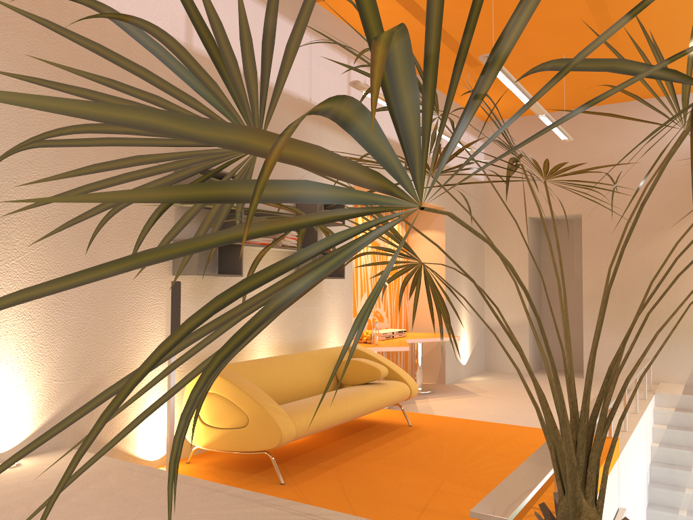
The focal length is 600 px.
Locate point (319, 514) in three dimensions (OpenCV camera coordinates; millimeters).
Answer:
(-119, 1102, 2595)

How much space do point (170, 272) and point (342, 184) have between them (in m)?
3.06

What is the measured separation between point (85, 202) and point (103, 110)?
0.10 meters

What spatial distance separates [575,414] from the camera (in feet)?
6.15

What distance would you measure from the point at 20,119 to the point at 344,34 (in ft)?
12.9

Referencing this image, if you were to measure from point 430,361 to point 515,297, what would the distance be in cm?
214

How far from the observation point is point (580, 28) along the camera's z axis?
21.8 ft

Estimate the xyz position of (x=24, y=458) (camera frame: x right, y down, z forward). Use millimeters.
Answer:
(-1832, 1128, 3409)

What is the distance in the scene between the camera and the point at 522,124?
1011cm

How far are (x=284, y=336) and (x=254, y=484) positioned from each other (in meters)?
1.79

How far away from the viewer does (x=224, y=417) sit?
13.4 feet

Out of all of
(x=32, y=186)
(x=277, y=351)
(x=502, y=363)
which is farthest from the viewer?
(x=502, y=363)

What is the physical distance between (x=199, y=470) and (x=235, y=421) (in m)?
0.50

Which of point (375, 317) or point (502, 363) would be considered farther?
point (502, 363)

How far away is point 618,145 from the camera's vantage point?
9313 millimetres

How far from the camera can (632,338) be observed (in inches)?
358

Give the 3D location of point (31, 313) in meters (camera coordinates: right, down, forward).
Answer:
(-1.83, 0.31, 3.49)

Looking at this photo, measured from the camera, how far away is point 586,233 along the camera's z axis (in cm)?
951

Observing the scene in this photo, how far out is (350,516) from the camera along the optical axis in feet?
8.45

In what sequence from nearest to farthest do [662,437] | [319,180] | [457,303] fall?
[319,180] → [662,437] → [457,303]

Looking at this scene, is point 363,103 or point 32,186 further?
point 363,103

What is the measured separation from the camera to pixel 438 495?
3.70 meters

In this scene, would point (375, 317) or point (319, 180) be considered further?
point (375, 317)
